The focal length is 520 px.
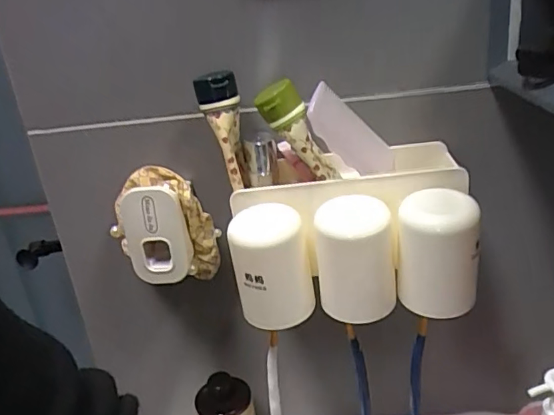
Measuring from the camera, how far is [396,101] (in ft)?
1.64

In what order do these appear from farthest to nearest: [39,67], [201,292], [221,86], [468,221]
[201,292] → [39,67] → [221,86] → [468,221]

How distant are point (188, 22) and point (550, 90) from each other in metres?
0.38

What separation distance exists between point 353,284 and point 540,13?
0.28 m

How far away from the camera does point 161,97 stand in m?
0.49

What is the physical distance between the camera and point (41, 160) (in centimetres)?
55.0

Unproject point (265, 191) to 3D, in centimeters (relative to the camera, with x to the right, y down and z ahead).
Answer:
(-1.0, -1.4, 45.3)

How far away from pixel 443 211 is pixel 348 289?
0.10 meters

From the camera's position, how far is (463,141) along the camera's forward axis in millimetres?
572

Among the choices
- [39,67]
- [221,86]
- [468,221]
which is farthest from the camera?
[39,67]

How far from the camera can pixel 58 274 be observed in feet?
2.53

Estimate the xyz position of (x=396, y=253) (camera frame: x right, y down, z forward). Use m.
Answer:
(0.093, 0.036, 0.402)

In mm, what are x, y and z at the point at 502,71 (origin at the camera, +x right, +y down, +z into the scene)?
(203, -123, 468)

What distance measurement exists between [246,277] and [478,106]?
28.8 cm

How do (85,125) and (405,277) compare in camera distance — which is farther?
(85,125)

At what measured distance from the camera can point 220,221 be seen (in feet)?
1.70

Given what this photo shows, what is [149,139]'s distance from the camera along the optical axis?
1.678 feet

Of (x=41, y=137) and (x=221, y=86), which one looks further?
(x=41, y=137)

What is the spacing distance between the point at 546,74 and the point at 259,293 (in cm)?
27.0

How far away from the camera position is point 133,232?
49.3cm

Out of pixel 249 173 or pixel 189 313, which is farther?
pixel 189 313

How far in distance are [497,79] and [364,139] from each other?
137 mm

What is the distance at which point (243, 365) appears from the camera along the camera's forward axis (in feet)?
2.04
